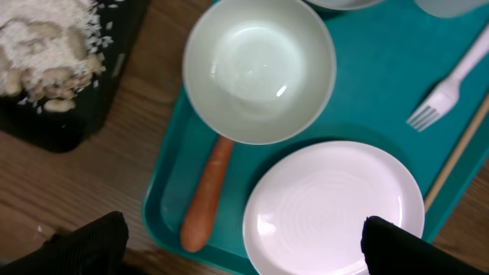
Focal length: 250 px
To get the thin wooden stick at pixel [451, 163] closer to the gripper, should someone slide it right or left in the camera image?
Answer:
left
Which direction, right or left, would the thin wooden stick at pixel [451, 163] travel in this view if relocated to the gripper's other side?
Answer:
left
